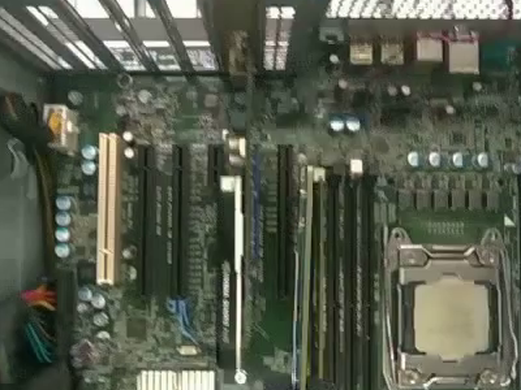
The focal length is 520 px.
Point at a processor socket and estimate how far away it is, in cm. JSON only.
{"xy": [450, 338], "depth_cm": 29.5}
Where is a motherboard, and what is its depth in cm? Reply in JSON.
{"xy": [367, 232], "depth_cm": 30.2}
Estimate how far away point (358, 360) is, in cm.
29.9
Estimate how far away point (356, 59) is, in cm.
29.4
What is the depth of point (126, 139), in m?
0.296
